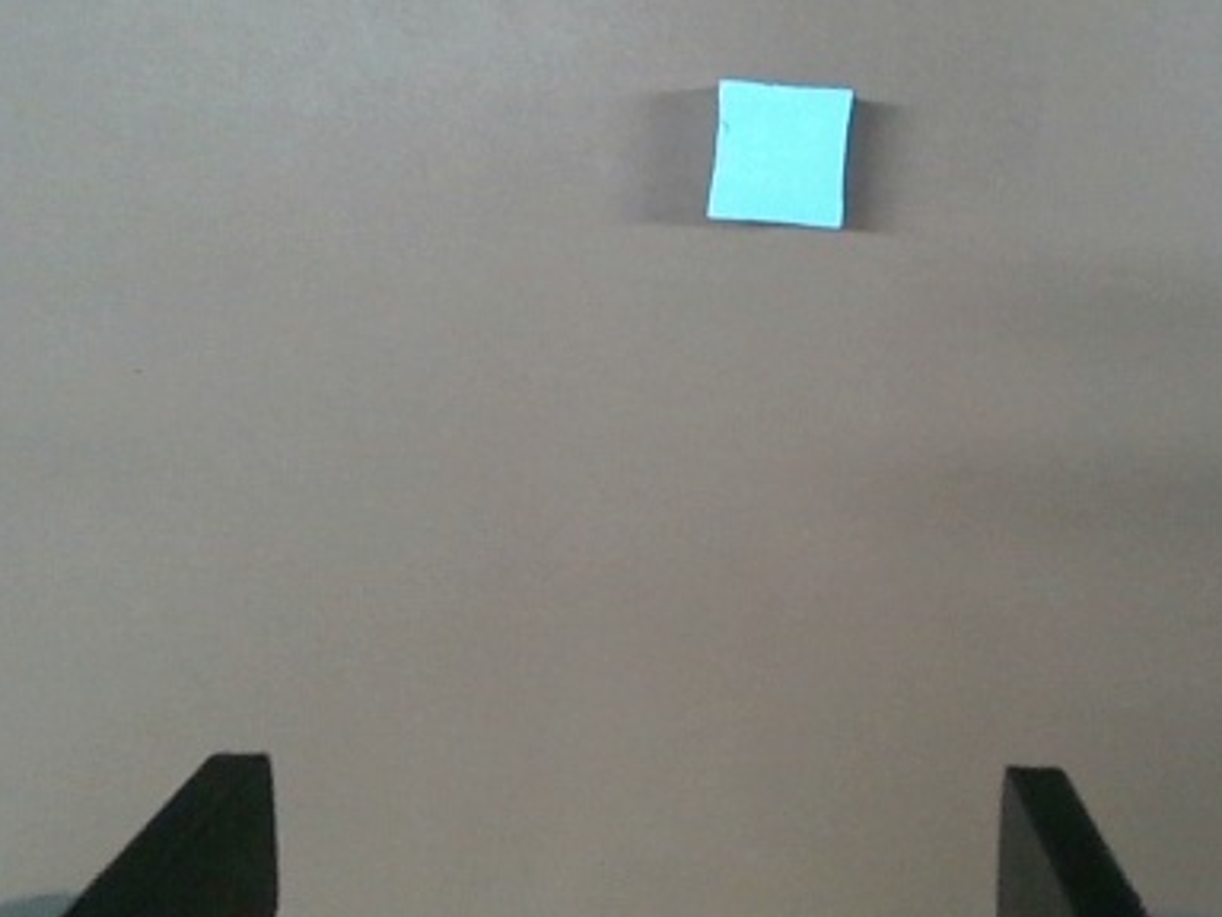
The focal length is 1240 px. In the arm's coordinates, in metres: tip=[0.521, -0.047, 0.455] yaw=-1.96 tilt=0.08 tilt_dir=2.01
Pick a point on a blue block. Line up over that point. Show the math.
Blue block: pixel (781, 151)
Spot straight below the gripper: (747, 358)
Offset right in the picture ≈ 0.019 m
Offset up in the picture ≈ 0.100 m
Picture right, in the arm's axes = (cos(yaw), sin(yaw)) = (cos(-1.96), sin(-1.96)) = (-0.379, -0.925)
Picture up, in the arm's axes = (-sin(yaw), cos(yaw)) = (0.925, -0.379)
Move = offset right × picture right + offset up × picture up = 0.019 × (-0.379, -0.925) + 0.100 × (0.925, -0.379) = (0.085, -0.055) m
Goal = tip + move = (0.521, -0.047) + (0.085, -0.055) = (0.606, -0.102) m
Distance to move = √(0.085² + (-0.055)²) = 0.101 m
Lined up to begin with (within 0.02 m)? 0.101 ≥ 0.02, so no
